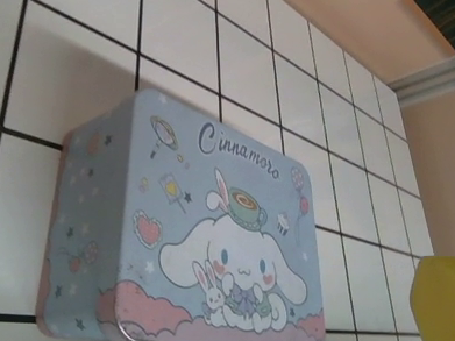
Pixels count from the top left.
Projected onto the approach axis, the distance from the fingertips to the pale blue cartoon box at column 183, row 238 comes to 11.5 cm.
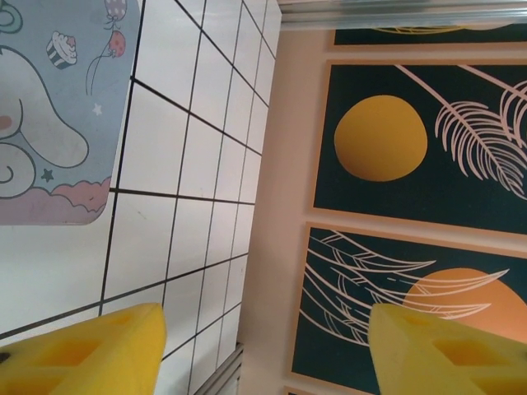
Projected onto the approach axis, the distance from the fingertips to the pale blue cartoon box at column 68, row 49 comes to 8.8 cm.
